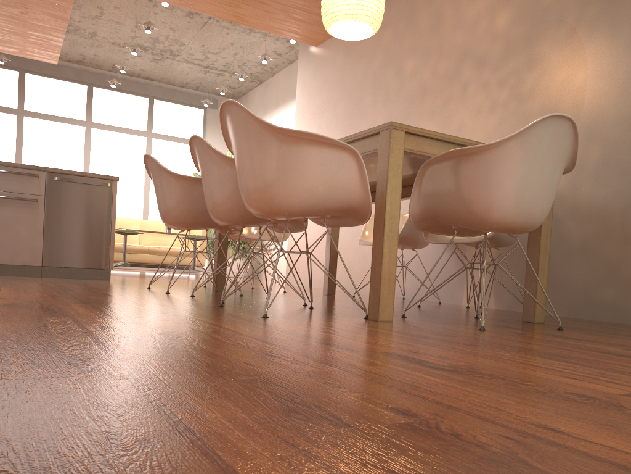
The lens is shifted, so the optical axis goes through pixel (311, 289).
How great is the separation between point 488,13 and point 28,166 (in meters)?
3.74

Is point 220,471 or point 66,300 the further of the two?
point 66,300

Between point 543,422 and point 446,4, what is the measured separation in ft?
14.9

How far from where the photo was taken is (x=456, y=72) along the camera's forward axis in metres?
4.32

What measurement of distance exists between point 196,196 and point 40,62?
23.9 ft

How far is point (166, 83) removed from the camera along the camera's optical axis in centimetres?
982

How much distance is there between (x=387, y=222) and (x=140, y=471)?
183 cm

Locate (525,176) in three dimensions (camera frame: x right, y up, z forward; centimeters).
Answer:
(86, 45, 218)

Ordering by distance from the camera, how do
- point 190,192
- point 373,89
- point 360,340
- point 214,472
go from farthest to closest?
point 373,89 > point 190,192 > point 360,340 > point 214,472

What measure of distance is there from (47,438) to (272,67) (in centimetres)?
896

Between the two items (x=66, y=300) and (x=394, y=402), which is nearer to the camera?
(x=394, y=402)

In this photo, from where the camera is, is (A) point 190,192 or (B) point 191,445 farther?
(A) point 190,192

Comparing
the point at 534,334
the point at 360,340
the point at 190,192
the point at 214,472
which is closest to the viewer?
the point at 214,472

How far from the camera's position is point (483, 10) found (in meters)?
4.09

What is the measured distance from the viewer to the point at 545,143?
7.09 feet

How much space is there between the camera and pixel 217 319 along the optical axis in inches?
75.3

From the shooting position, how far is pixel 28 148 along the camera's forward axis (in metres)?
8.83

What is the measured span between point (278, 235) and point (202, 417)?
393cm

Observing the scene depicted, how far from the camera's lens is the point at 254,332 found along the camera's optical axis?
63.0 inches

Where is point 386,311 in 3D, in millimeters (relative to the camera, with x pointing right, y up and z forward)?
(306, -88, 2235)

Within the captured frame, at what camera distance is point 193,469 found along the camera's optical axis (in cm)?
50

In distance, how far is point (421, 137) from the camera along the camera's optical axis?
229 centimetres

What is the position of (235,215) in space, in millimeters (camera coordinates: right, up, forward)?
(-395, 386, 2836)
